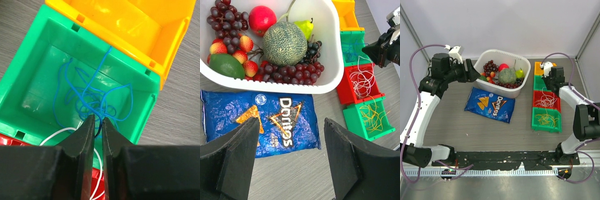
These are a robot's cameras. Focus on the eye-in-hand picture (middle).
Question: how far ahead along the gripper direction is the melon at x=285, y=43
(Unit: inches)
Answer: approximately 10.8 in

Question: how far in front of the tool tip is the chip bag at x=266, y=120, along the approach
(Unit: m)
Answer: approximately 0.156 m

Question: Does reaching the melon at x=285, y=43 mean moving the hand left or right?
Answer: left

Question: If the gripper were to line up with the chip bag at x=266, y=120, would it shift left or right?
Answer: left

